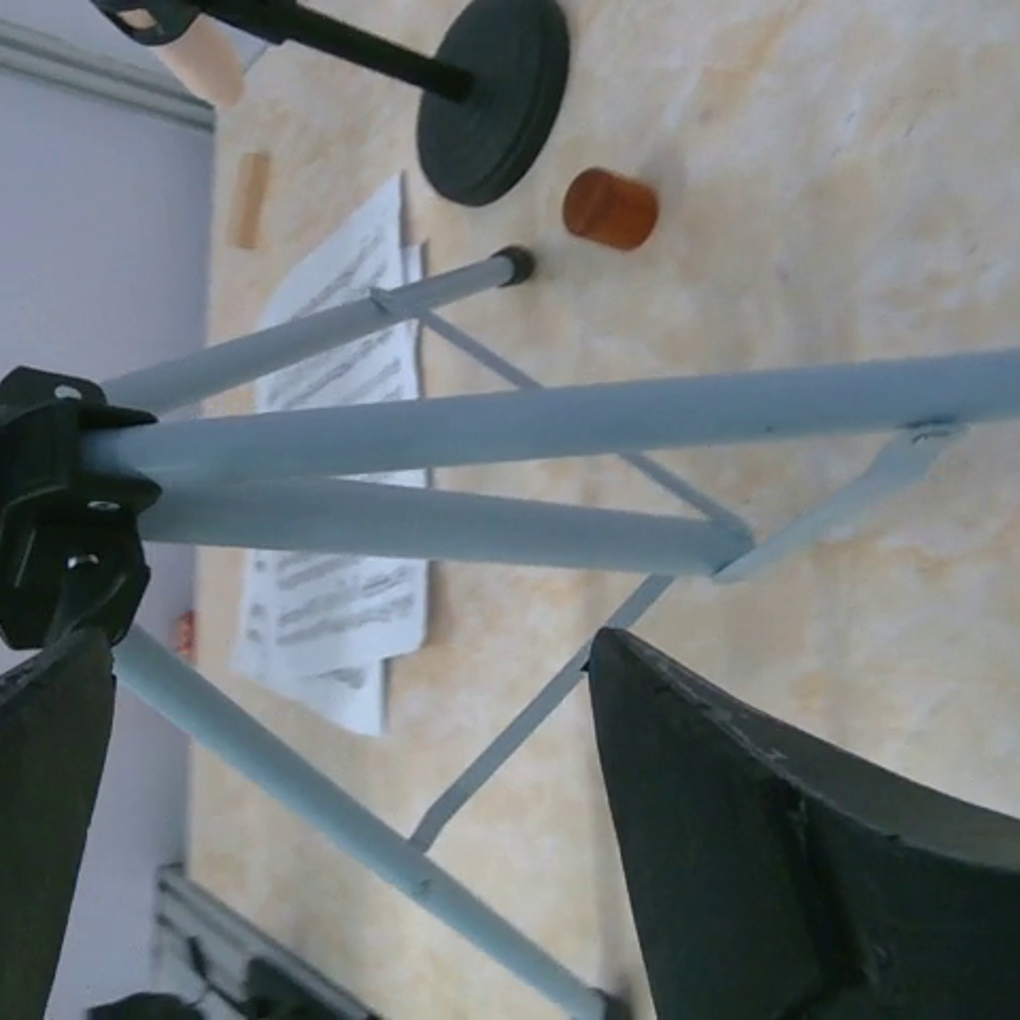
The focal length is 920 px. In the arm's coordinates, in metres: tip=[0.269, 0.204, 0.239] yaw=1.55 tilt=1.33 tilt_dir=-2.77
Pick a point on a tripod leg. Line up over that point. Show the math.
Tripod leg: pixel (366, 519)
Spot straight below the gripper: (1002, 690)
Gap right in the picture ~ -0.059 m
Gap up in the picture ~ 0.039 m
Picture right, in the arm's axes = (cos(yaw), sin(yaw)) = (cos(1.55), sin(1.55)) = (0.021, 1.000)
Picture up, in the arm's axes = (-sin(yaw), cos(yaw)) = (-1.000, 0.021)
Move = gap right * picture right + gap up * picture up = -0.059 * (0.021, 1.000) + 0.039 * (-1.000, 0.021) = (-0.040, -0.058) m
New position = tip + move = (0.269, 0.204) + (-0.040, -0.058) = (0.229, 0.146) m
Length of the move = sqrt((-0.040)**2 + (-0.058)**2) = 0.070 m
Lined up before the move (within 0.02 m)? 0.070 >= 0.02, so no
